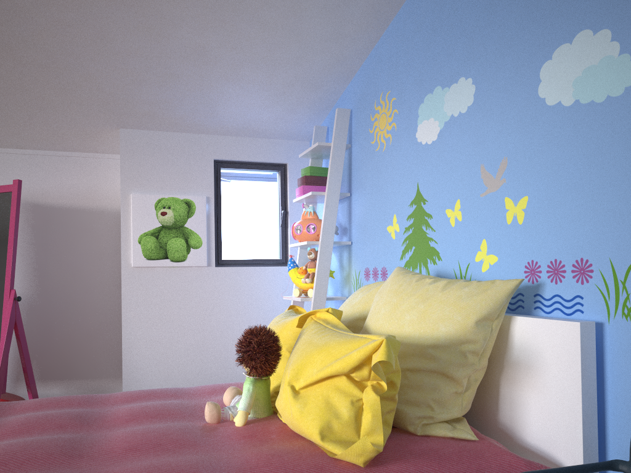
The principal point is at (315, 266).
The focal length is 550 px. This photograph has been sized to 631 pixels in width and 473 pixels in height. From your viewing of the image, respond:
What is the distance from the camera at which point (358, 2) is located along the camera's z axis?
2.41 m

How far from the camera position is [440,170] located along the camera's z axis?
7.15ft

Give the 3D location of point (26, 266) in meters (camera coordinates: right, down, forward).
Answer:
(-1.82, 0.00, 3.44)

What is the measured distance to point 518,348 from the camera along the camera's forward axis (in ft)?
5.37

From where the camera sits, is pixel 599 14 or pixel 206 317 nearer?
pixel 599 14

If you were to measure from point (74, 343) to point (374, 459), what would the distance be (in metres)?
2.70

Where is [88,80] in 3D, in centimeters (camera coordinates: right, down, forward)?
(-116, -95, 279)

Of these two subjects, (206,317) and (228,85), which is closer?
(228,85)

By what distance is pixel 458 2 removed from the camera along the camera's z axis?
6.75 feet

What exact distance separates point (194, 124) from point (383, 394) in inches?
93.8

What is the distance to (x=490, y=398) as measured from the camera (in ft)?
5.79

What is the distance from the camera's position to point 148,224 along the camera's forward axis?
3318 mm

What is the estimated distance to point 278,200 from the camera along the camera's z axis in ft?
12.0

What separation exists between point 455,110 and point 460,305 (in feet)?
2.77

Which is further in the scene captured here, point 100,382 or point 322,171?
point 100,382

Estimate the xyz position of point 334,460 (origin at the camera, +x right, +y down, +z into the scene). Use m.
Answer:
(0.05, 0.50, 1.40)

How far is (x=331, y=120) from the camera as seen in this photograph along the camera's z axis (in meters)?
3.31

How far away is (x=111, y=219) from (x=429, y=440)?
2.78 metres

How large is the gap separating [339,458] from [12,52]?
237 cm

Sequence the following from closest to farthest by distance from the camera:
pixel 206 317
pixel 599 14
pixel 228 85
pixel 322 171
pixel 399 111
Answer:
pixel 599 14
pixel 399 111
pixel 228 85
pixel 322 171
pixel 206 317

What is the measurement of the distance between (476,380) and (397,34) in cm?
165

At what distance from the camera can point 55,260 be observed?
3.49 meters

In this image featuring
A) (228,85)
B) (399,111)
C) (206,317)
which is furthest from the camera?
(206,317)
